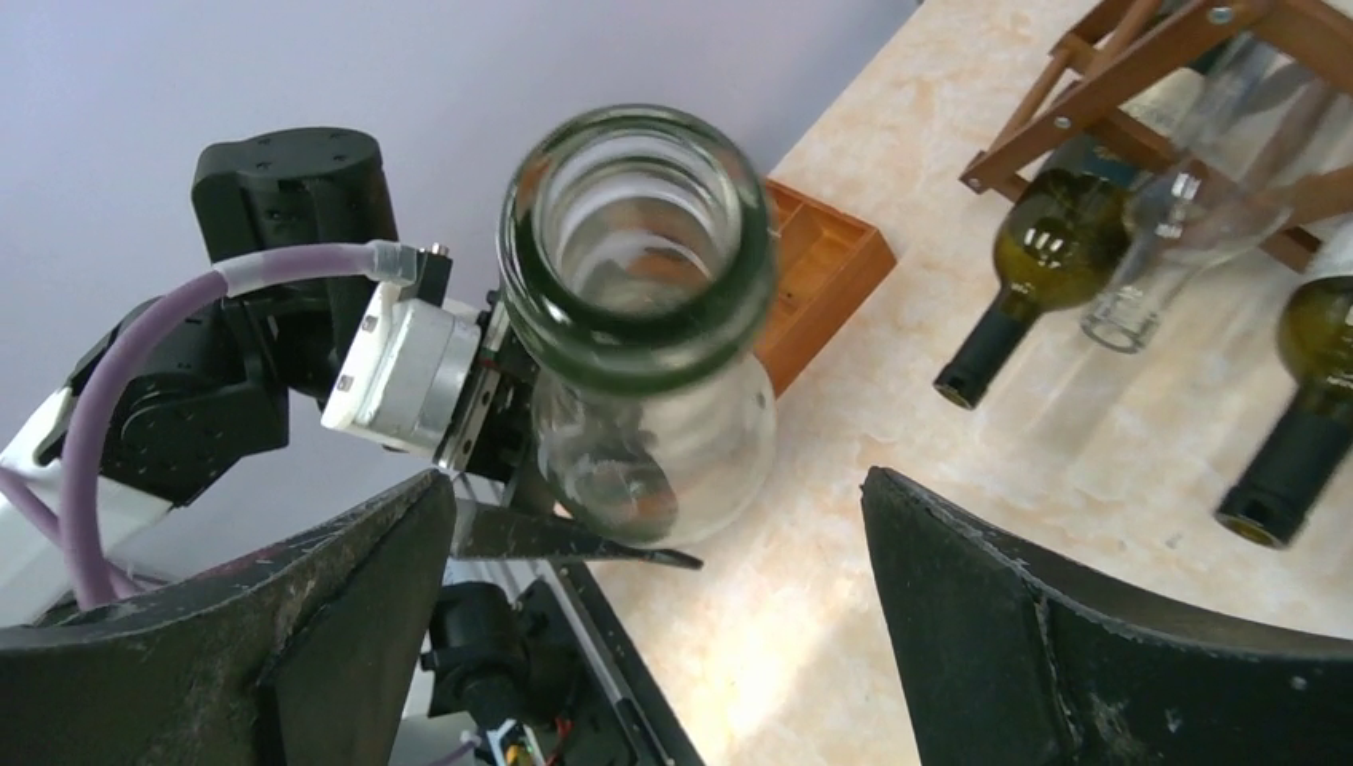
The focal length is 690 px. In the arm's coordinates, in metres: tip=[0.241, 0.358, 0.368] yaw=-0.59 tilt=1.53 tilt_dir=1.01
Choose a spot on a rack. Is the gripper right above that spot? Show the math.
Rack: pixel (1111, 80)
Where the gripper would land: (1007, 745)
Error right in the image ≈ 0.158 m
Error up in the image ≈ 0.241 m
Image right, in the arm's axes = (cos(yaw), sin(yaw)) = (cos(-0.59), sin(-0.59)) = (0.831, -0.556)
Image up, in the arm's axes = (-sin(yaw), cos(yaw)) = (0.556, 0.831)
Move = error right × image right + error up × image up = 0.158 × (0.831, -0.556) + 0.241 × (0.556, 0.831) = (0.265, 0.112) m
Goal = tip + move = (0.241, 0.358) + (0.265, 0.112) = (0.506, 0.470) m
Length of the move = √(0.265² + 0.112²) = 0.288 m
Lined up (within 0.02 m)? 0.288 ≥ 0.02, so no
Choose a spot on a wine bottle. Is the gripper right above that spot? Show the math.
Wine bottle: pixel (1270, 498)
Where the gripper would land: (1007, 745)
Error right in the image ≈ 0.149 m
Error up in the image ≈ 0.069 m
Image right, in the arm's axes = (cos(yaw), sin(yaw)) = (cos(-0.59), sin(-0.59)) = (0.831, -0.556)
Image up, in the arm's axes = (-sin(yaw), cos(yaw)) = (0.556, 0.831)
Move = error right × image right + error up × image up = 0.149 × (0.831, -0.556) + 0.069 × (0.556, 0.831) = (0.162, -0.026) m
Goal = tip + move = (0.241, 0.358) + (0.162, -0.026) = (0.403, 0.332) m
Length of the move = √(0.162² + (-0.026)²) = 0.164 m
Lined up (within 0.02 m)? 0.164 ≥ 0.02, so no
